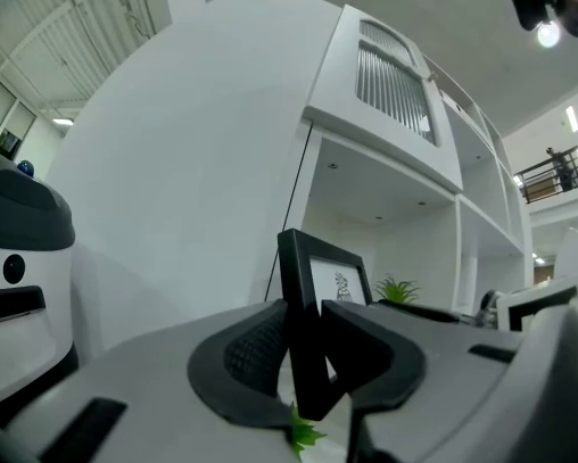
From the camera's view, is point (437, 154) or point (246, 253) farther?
point (437, 154)

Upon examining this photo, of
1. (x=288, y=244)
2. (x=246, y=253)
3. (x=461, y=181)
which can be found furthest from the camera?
(x=461, y=181)

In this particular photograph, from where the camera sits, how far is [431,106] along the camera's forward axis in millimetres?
230

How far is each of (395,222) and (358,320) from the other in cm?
37.0

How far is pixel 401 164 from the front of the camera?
0.648 feet

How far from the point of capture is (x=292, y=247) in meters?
0.115

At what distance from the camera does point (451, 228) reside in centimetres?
21.6

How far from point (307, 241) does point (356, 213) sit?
1.001ft

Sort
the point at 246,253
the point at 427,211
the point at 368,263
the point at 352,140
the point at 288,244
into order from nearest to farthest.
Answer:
the point at 288,244 < the point at 246,253 < the point at 352,140 < the point at 427,211 < the point at 368,263

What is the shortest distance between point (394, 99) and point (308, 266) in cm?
31.3

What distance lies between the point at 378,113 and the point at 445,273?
270mm

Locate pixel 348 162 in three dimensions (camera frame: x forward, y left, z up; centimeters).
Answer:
(21.3, -8.1, 9.4)

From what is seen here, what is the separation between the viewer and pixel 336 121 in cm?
17.3

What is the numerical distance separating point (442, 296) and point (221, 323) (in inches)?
12.23

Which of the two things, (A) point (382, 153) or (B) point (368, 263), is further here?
(B) point (368, 263)

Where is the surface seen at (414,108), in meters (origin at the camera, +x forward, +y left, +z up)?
(0.221, -0.230, 0.225)

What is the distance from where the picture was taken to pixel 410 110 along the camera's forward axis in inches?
8.50

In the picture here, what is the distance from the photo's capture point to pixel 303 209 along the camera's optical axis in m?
0.168

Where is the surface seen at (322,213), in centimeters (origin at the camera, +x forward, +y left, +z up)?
(48.5, -9.7, 5.2)

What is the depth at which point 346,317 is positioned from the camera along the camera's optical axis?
0.081m

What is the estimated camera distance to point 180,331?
0.200ft

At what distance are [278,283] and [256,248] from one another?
0.129 feet
